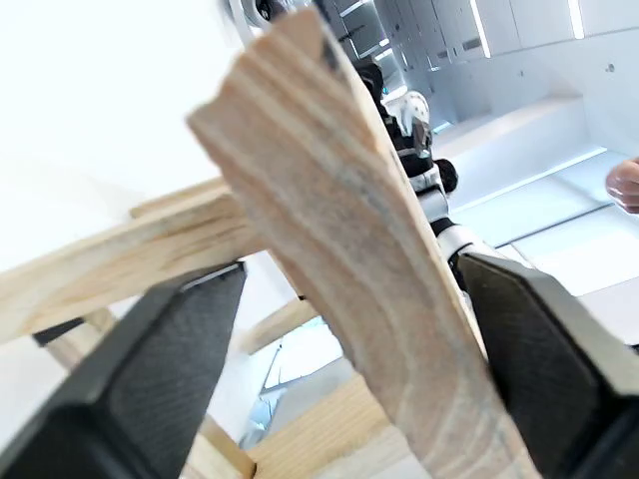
distance camera the surface at [472, 383]
Answer:
0.07 m
I need the actual distance from the surface at [375, 249] to the surface at [307, 108], not the on-screen one.
Answer:
0.04 m
Estimate how far from the lens the surface at [375, 249] is.
Answer:
0.07 m
The surface at [435, 454] from the surface at [472, 383], distance?
Answer:
0.03 m
Does the surface at [250, 162] fall at a range of less than 0.05 m from the camera? Yes or no?
Answer:
no
